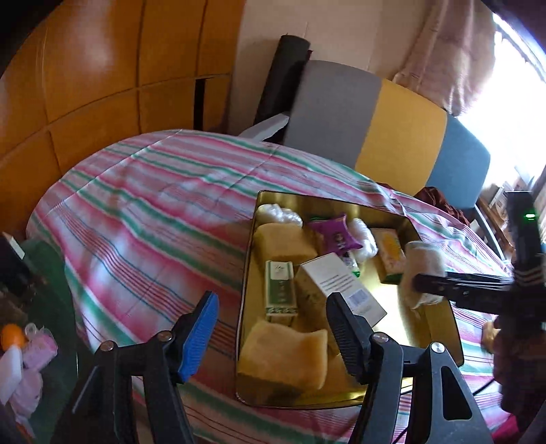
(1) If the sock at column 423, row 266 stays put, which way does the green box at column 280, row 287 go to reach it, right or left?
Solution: right
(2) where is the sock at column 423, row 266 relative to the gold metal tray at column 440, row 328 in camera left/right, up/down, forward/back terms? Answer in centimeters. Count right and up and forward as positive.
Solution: [-7.6, 9.7, -2.2]
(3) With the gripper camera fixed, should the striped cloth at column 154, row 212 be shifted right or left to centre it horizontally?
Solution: right
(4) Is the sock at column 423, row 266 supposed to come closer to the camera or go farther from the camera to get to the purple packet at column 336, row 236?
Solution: farther
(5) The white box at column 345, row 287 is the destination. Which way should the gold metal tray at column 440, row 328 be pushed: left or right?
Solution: left
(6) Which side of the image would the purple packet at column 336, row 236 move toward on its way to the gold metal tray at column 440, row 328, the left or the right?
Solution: right
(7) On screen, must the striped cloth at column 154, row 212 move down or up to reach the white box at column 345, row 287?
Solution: down
